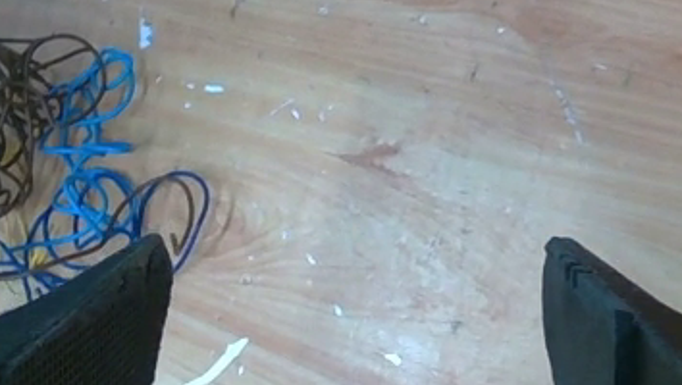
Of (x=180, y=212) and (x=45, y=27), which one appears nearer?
(x=180, y=212)

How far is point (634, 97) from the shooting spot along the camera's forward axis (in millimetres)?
263

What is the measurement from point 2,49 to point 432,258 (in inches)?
8.40

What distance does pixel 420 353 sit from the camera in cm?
28.7

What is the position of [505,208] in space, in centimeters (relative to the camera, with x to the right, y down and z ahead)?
(5.6, 0.5, 27.8)

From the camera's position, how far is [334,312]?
302mm

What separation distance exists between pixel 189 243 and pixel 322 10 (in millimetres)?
104

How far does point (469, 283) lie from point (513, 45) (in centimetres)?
8.3

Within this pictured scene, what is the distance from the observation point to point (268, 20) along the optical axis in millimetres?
321

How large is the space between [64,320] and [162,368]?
0.769ft

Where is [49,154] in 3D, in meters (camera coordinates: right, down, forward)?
(-0.123, -0.016, 0.359)

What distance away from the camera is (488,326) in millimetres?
278

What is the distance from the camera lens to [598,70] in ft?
0.88

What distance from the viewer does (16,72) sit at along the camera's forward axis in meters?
0.36

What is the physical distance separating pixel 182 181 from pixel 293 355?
8.2 cm

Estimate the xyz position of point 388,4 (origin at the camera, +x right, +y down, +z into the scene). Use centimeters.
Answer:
(1.8, -6.9, 30.1)

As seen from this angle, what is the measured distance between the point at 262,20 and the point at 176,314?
0.391 ft

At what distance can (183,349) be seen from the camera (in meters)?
0.33

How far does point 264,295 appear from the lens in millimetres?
313

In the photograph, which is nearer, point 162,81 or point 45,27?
point 162,81
